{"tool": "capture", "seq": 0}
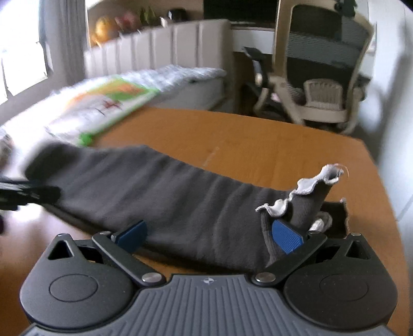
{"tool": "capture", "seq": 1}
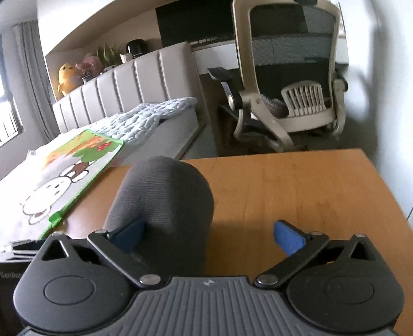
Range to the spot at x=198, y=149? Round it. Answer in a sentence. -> It's 110 cm away.
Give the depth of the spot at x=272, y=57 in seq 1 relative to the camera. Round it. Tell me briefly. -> 59 cm or so.
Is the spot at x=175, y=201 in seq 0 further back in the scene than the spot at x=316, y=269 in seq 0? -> Yes.
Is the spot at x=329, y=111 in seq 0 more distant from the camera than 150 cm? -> No.
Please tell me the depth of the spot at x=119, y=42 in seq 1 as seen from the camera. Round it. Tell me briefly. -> Estimated at 153 cm.
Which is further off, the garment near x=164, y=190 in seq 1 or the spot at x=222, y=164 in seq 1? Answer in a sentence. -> The spot at x=222, y=164 in seq 1 lies farther out.
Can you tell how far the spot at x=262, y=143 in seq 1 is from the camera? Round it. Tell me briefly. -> Somewhere near 78 cm.
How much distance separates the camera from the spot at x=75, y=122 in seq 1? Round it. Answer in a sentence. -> That's 145 cm.
